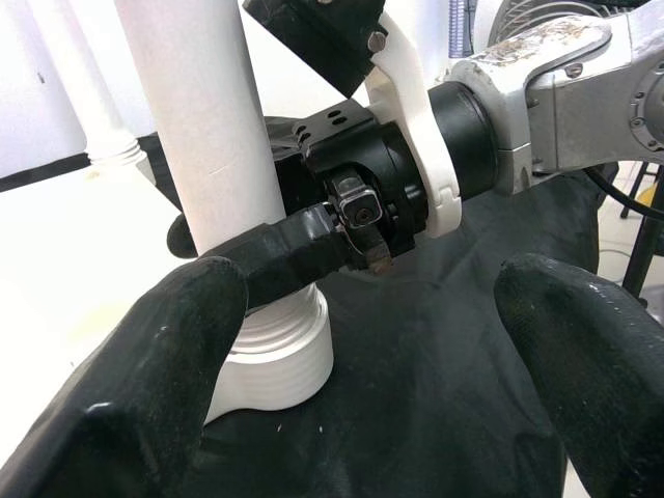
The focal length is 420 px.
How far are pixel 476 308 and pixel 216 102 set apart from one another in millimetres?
215

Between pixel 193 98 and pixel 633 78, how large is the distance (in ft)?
0.459

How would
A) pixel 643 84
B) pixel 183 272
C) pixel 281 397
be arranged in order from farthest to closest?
1. pixel 281 397
2. pixel 643 84
3. pixel 183 272

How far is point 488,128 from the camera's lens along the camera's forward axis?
5.59 inches

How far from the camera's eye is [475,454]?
202 millimetres

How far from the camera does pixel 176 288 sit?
0.077 meters

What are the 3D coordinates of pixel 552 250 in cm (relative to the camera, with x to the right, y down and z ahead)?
(17.1, 0.2, 32.9)

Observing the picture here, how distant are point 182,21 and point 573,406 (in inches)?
5.30

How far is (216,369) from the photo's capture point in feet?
0.269

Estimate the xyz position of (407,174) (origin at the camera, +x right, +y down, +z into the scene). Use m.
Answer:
(0.023, -0.023, 0.134)

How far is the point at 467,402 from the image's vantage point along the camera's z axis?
22.5 cm

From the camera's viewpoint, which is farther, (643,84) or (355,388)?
(355,388)

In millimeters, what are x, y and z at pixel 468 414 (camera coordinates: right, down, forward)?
(70, 88, 220)

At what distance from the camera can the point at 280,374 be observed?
0.205m

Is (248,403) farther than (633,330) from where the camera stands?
Yes

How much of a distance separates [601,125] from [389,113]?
2.93 inches

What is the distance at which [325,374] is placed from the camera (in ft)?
0.757

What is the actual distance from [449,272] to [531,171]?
17.2cm

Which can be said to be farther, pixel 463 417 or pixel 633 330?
pixel 463 417

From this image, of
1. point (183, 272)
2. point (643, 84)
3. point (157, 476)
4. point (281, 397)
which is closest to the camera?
point (157, 476)

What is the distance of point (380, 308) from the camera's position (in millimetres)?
291

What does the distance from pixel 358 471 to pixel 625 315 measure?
0.566 feet

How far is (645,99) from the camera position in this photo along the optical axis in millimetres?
136
